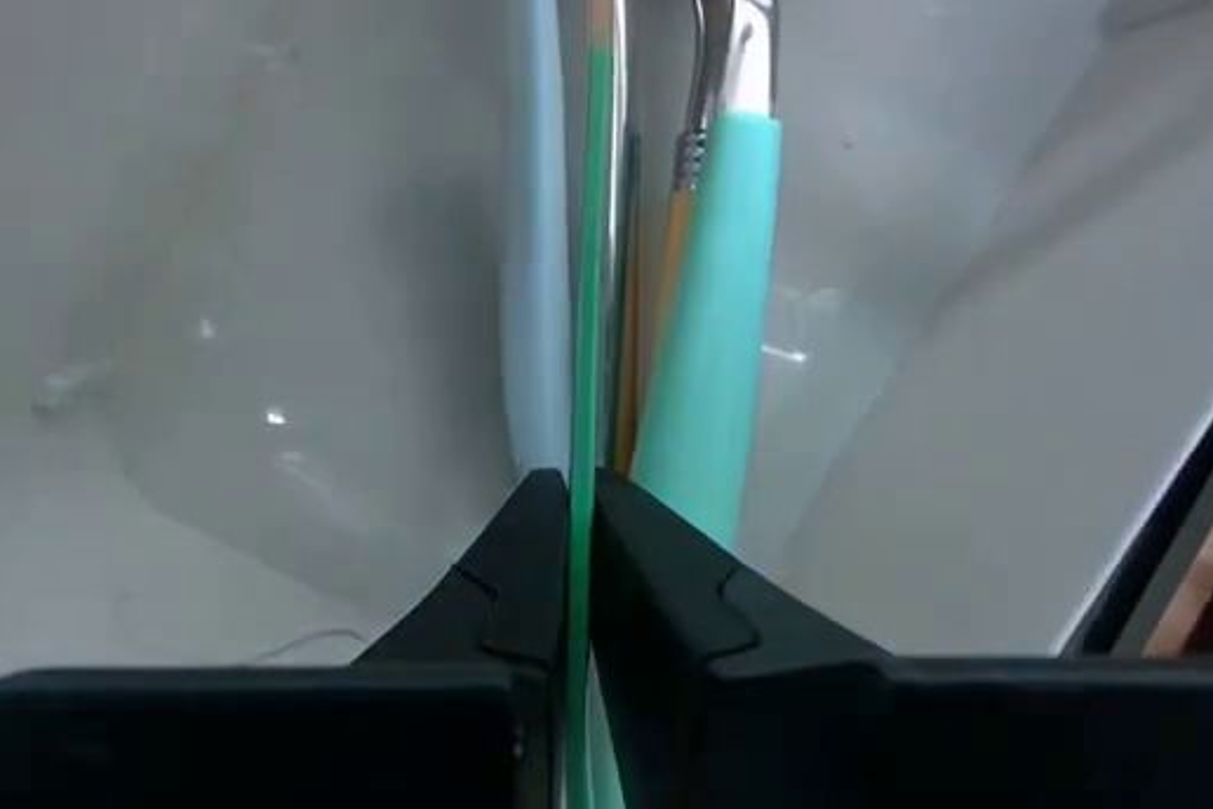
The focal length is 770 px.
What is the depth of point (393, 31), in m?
0.13
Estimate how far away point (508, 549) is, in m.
0.08
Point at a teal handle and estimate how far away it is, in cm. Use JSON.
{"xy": [694, 445], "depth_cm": 11.0}
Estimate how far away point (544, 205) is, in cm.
12.2
